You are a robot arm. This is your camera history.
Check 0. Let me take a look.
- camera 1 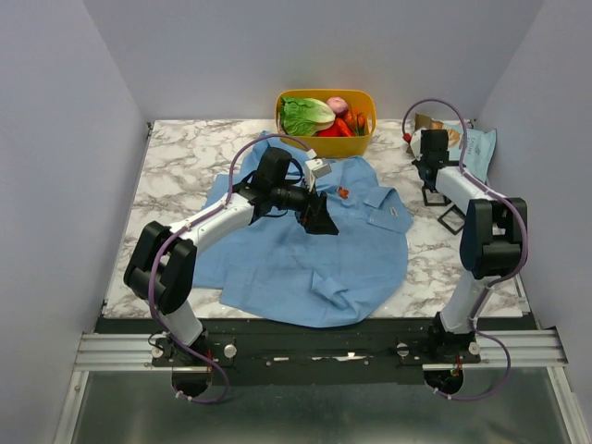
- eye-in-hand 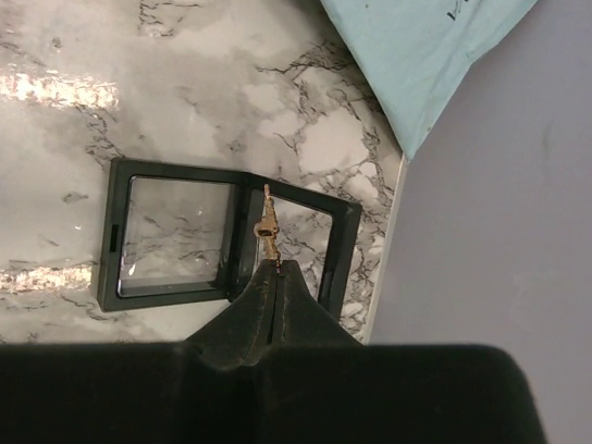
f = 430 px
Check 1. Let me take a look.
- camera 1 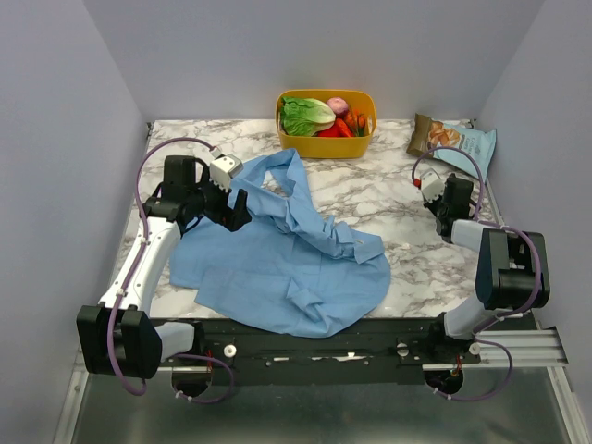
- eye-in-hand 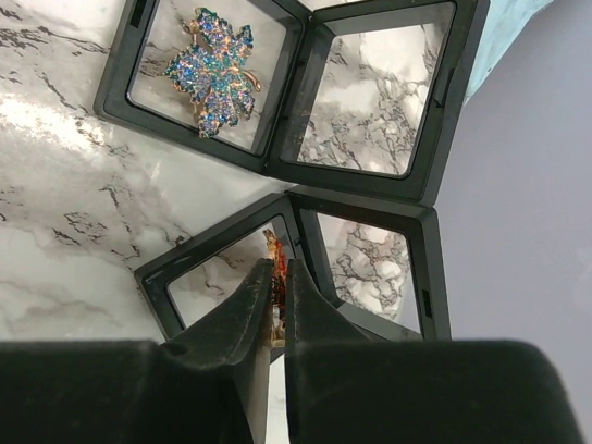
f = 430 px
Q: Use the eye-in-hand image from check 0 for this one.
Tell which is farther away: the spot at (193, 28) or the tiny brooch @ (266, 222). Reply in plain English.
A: The spot at (193, 28) is farther.
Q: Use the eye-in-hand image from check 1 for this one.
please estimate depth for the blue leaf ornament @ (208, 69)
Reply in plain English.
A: 14.0 centimetres from the camera.
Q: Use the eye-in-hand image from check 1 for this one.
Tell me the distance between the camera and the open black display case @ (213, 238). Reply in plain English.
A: Its depth is about 16.7 centimetres.
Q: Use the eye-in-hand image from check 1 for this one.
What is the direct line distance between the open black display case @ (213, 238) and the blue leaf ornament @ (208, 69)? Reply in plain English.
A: 6.3 centimetres
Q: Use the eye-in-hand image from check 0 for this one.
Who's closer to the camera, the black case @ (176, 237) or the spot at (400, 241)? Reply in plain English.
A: Looks like the black case @ (176, 237).
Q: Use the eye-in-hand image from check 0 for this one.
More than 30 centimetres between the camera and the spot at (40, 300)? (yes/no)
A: no
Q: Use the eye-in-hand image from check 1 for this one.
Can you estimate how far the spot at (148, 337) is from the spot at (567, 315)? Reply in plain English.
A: That's roughly 23.6 centimetres.
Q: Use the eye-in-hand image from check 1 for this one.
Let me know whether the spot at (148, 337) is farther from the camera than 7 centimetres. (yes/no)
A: yes
